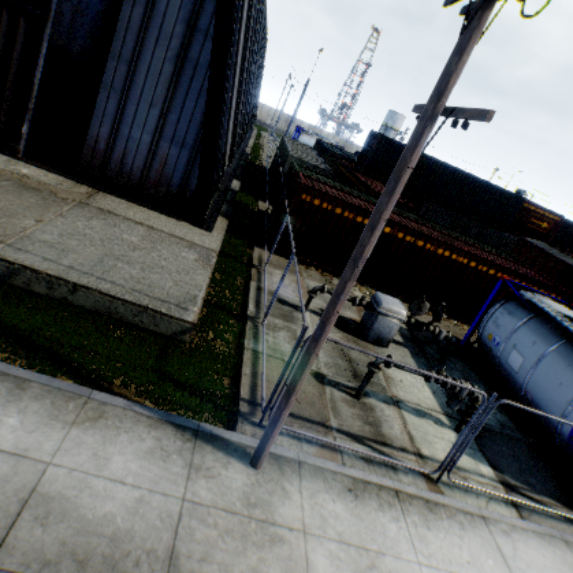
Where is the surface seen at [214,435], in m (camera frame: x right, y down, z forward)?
(-1.22, 2.48, 7.62)

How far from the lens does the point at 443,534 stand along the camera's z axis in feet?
25.7

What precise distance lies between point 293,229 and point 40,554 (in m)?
13.0

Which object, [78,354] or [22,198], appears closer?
[78,354]

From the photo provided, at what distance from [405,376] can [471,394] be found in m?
2.22

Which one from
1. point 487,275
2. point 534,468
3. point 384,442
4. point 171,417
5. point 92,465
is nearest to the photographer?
point 92,465

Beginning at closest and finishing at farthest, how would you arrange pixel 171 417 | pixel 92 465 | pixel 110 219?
pixel 92 465 → pixel 171 417 → pixel 110 219

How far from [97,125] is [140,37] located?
9.83 ft

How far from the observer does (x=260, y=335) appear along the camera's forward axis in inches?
438

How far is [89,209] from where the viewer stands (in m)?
12.4

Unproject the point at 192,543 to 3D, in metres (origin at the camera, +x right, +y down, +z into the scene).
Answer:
(-1.20, 3.25, 5.88)

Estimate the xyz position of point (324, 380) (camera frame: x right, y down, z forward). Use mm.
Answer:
(900, 2179, 10521)

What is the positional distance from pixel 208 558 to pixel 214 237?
33.4ft

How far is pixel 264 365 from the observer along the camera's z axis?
969 cm

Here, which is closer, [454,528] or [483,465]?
[454,528]

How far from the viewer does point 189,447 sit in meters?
7.18

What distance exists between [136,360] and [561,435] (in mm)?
10476

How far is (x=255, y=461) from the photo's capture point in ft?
24.0

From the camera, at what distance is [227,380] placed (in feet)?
30.7

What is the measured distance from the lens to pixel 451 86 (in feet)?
16.5

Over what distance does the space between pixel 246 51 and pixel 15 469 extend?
1700cm

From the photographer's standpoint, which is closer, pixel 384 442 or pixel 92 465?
pixel 92 465

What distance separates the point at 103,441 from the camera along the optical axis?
664 cm
